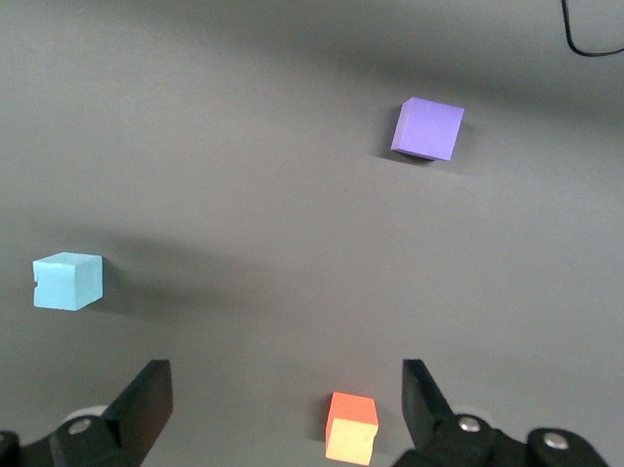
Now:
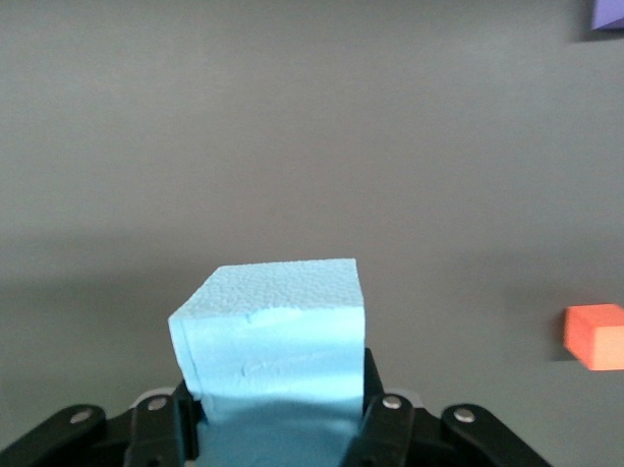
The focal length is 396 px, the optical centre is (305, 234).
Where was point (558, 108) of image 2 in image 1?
[352, 209]
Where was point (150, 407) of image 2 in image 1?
on the gripper
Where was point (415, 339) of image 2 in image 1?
[190, 387]
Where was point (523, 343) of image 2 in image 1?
[288, 416]
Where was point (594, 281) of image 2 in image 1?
[360, 374]
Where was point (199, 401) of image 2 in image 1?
on the gripper
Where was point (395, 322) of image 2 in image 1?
[174, 366]
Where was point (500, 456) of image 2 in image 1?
on the gripper
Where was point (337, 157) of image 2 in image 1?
[148, 197]
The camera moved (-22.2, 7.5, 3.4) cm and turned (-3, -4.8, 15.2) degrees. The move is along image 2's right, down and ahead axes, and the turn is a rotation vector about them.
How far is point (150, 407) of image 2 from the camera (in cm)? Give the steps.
Same point in image 1: it moves with the camera, so can't triangulate
Estimated depth: about 11.6 cm
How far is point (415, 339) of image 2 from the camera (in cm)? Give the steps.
Same point in image 1: (190, 387)
Lens distortion: small
Without the rotation = (190, 387) rotated by (3, 4.8, -15.2) degrees = (266, 381)
Parallax in x = 266 - 415 = -149 px
Pixels from centre = 266 - 305 = -39 px
Depth = (focal length * move right - pixels from centre * move ahead) / parallax = (396 * (-22.2) - (-39) * 3.4) / (-149) = (-8791.2 - (-132.6)) / (-149) = -8658.6 / (-149) = 58.1 cm
